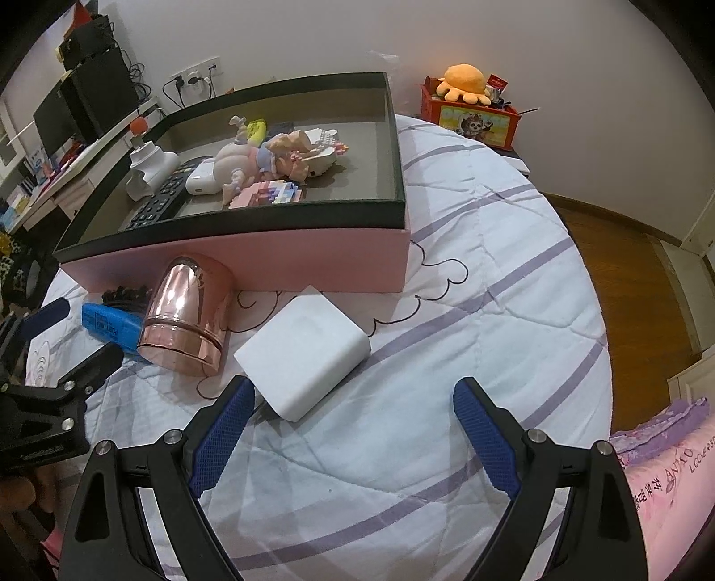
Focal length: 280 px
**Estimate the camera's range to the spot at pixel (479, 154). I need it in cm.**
20.6 centimeters

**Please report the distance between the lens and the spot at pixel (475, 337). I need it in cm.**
12.7 centimeters

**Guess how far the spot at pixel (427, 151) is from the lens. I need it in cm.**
20.7 centimeters

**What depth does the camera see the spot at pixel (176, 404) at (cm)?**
12.2 centimeters

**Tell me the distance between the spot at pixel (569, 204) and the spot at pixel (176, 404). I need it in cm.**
180.2 centimeters

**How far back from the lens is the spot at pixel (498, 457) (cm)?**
7.0 centimeters

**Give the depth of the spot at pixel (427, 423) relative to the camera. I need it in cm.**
11.0 centimeters

